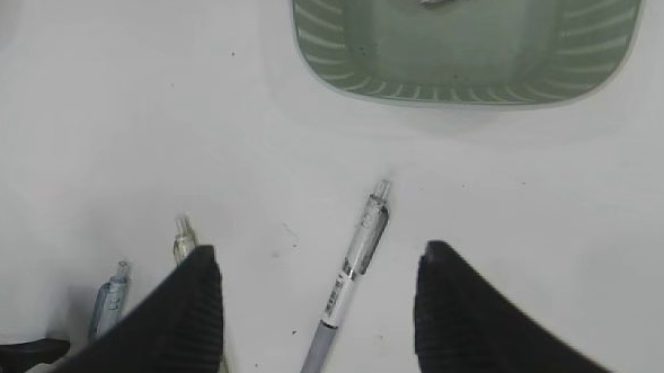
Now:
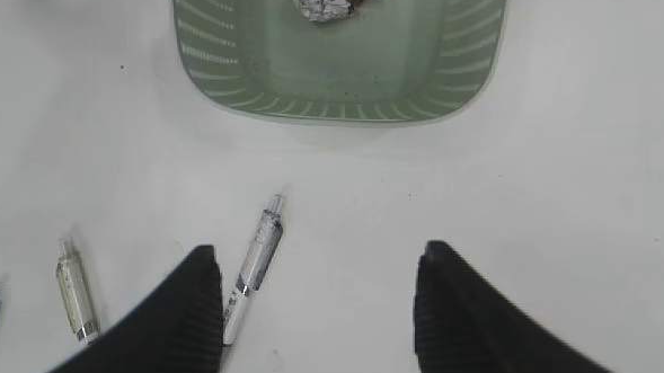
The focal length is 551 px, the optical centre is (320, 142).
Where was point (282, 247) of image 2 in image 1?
[388, 232]
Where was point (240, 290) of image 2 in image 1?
[346, 273]
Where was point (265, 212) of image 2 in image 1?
[371, 197]
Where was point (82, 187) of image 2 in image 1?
[197, 169]
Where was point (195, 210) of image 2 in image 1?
[302, 193]
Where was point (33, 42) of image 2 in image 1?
[152, 31]
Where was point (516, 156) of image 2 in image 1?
[645, 142]
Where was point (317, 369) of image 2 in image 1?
hidden
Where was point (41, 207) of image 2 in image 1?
[159, 188]
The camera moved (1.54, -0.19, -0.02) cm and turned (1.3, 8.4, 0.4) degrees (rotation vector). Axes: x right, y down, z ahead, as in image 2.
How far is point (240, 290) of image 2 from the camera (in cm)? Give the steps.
Same point in image 1: (346, 273)
Lens distortion: small
Corrected for the turn = (346, 273) rotated by (-1.3, -8.4, -0.4) degrees = (266, 287)
Parallax in x = 266 - 240 = 26 px
Pixels from centre = 266 - 320 = -54 px
Depth = (focal length * move right - pixels from centre * move ahead) / parallax = (551 * 1.54 - (-54) * (-0.02)) / 26 = (848.54 - 1.08) / 26 = 847.46 / 26 = 32.6 cm
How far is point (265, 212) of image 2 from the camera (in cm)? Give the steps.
Same point in image 1: (371, 197)
Lens distortion: small
Corrected for the turn = (371, 197) rotated by (-1.3, -8.4, -0.4) degrees = (290, 209)
Parallax in x = 290 - 265 = 25 px
Pixels from centre = 290 - 320 = -30 px
Depth = (focal length * move right - pixels from centre * move ahead) / parallax = (551 * 1.54 - (-30) * (-0.02)) / 25 = (848.54 - 0.6) / 25 = 847.94 / 25 = 33.9 cm
